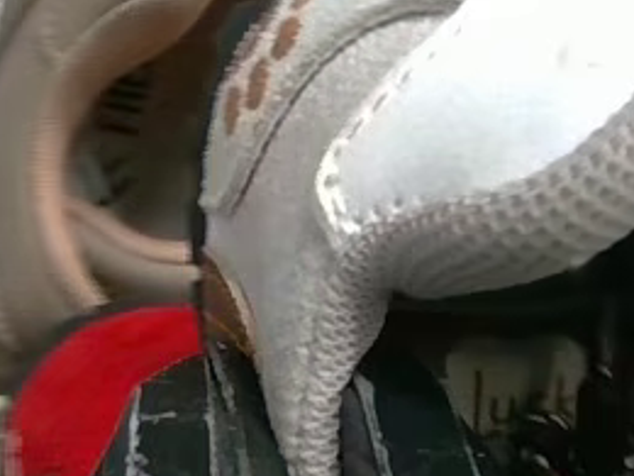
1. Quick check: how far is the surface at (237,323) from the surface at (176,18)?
Roughly 12.6 cm.
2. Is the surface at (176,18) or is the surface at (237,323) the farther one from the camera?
The surface at (176,18).
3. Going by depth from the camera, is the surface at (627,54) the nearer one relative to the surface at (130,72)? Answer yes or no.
Yes.
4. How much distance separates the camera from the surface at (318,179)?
Roughly 7.4 cm.
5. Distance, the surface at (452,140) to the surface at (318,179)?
Roughly 1.1 cm.
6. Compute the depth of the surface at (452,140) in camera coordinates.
Roughly 6.9 cm.
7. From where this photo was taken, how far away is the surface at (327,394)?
Roughly 7.0 cm.
